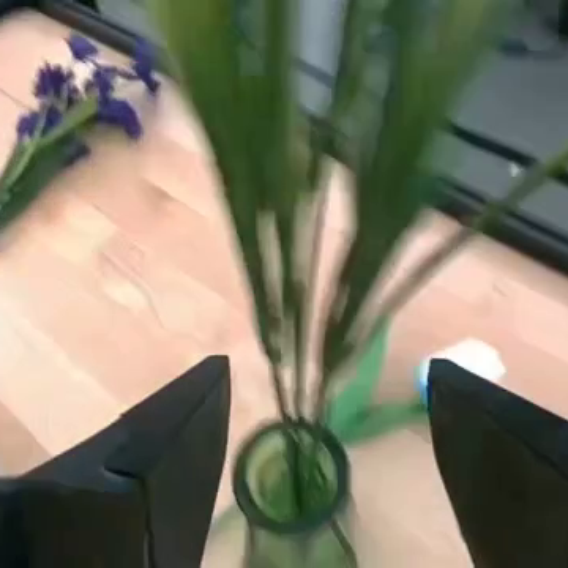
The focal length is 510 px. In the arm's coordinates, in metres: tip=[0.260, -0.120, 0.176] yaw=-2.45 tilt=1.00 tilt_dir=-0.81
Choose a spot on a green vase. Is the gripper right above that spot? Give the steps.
Green vase: at (292, 505)
Going straight down, the gripper lands at: (338, 461)
Offset right in the image ≈ -0.015 m
Offset up in the image ≈ -0.011 m
Image right, in the arm's axes = (cos(yaw), sin(yaw)) = (cos(-2.45), sin(-2.45)) = (-0.770, -0.638)
Image up, in the arm's axes = (-sin(yaw), cos(yaw)) = (0.638, -0.770)
Move = offset right × image right + offset up × image up = -0.015 × (-0.770, -0.638) + (-0.011) × (0.638, -0.770) = (0.005, 0.018) m
Goal = tip + move = (0.260, -0.120) + (0.005, 0.018) = (0.265, -0.102) m
Length of the move = √(0.005² + 0.018²) = 0.019 m
Lined up (within 0.02 m)? 0.019 < 0.02, so yes
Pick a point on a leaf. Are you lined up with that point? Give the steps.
Leaf: at (352, 401)
Going straight down, the gripper lands at: (338, 461)
Offset right in the image ≈ 0.010 m
Offset up in the image ≈ 0.067 m
Image right, in the arm's axes = (cos(yaw), sin(yaw)) = (cos(-2.45), sin(-2.45)) = (-0.770, -0.638)
Image up, in the arm's axes = (-sin(yaw), cos(yaw)) = (0.638, -0.770)
Move = offset right × image right + offset up × image up = 0.010 × (-0.770, -0.638) + 0.067 × (0.638, -0.770) = (0.035, -0.058) m
Goal = tip + move = (0.260, -0.120) + (0.035, -0.058) = (0.295, -0.178) m
Length of the move = √(0.035² + (-0.058)²) = 0.068 m
Lined up (within 0.02 m)? 0.068 ≥ 0.02, so no
